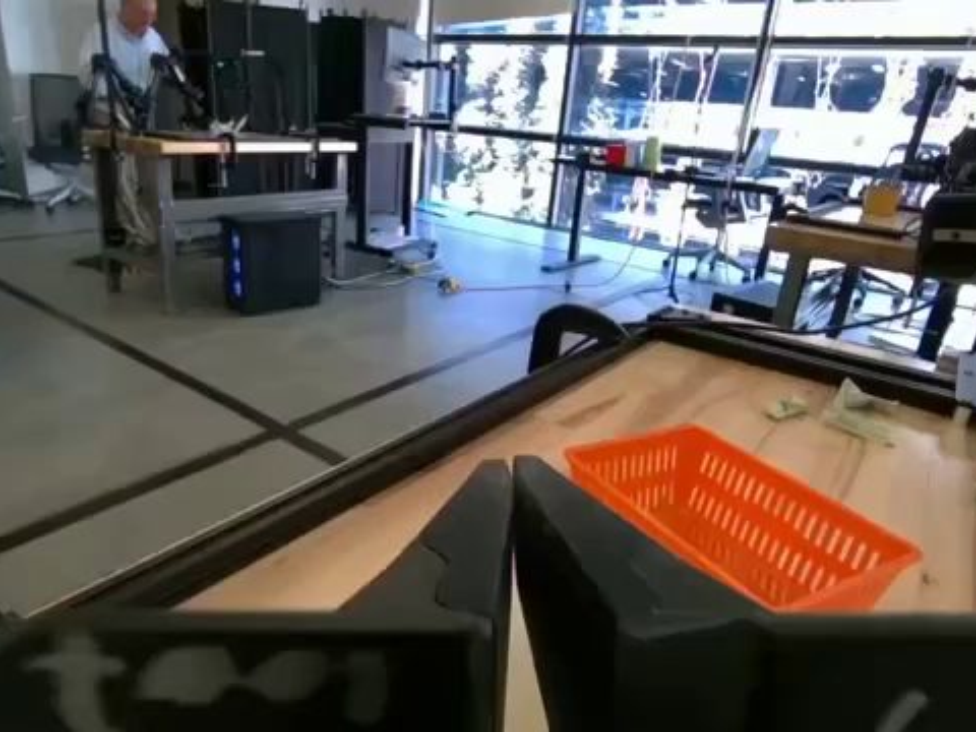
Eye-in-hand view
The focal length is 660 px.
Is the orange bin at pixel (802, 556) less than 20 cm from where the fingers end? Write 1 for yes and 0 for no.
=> 0
